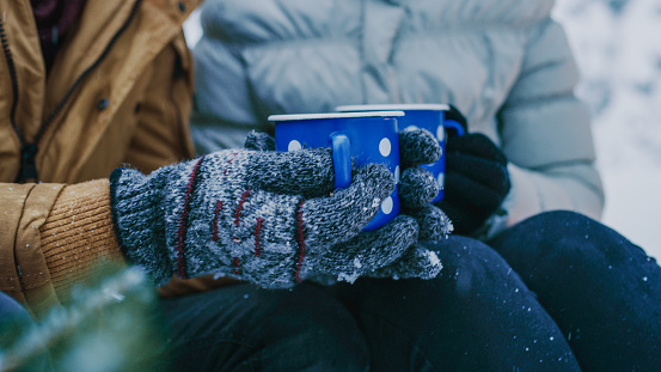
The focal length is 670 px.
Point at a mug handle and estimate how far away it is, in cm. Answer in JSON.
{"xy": [341, 159], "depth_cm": 42.9}
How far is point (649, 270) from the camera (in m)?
0.510
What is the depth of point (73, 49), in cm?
59.7
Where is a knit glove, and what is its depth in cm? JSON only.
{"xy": [258, 219], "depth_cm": 42.5}
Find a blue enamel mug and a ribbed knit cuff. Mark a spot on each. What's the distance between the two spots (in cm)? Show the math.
Blue enamel mug: pixel (347, 145), depth: about 42.8 cm
Ribbed knit cuff: pixel (79, 235), depth: about 46.0 cm
Gap across the image: about 19.3 cm
Depth gap = 46.0 - 42.8 = 3.2 cm
Straight-line distance = sqrt(gap across the image^2 + depth gap^2) = sqrt(19.3^2 + 3.2^2) = 19.6 cm
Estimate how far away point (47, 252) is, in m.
0.458
